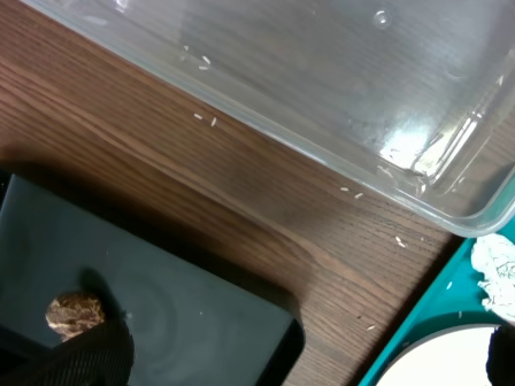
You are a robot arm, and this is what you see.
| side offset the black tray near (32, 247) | left by 22.6 cm |
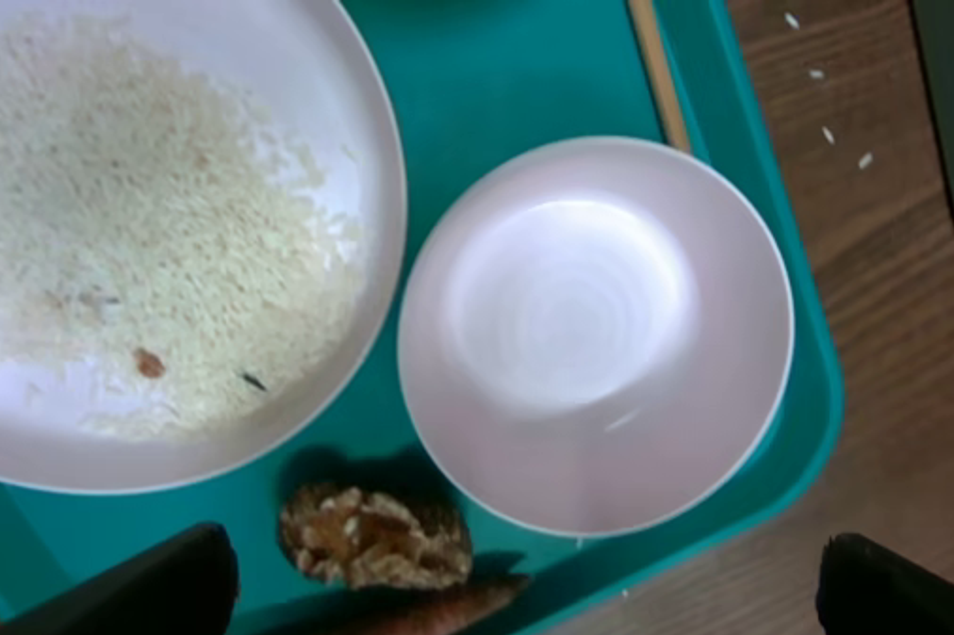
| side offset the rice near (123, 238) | left by 12.6 cm |
